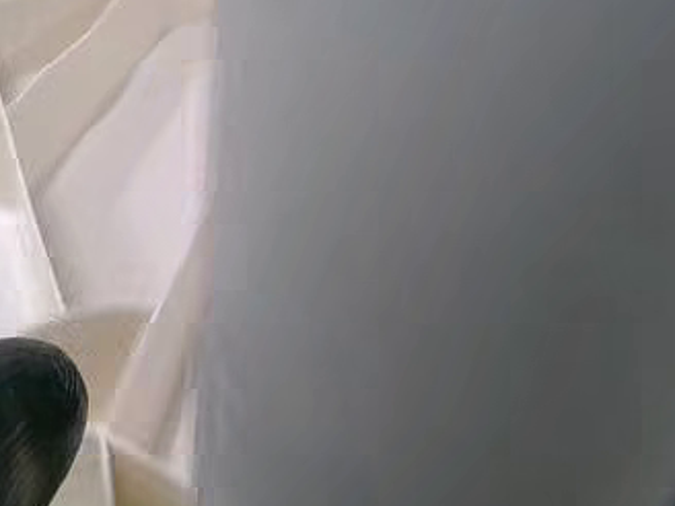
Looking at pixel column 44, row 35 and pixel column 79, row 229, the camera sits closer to pixel column 79, row 229.
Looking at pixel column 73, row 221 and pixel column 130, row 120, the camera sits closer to pixel column 73, row 221.
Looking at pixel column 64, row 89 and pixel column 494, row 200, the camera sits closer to pixel column 494, row 200.
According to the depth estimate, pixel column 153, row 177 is 291 mm from the camera.
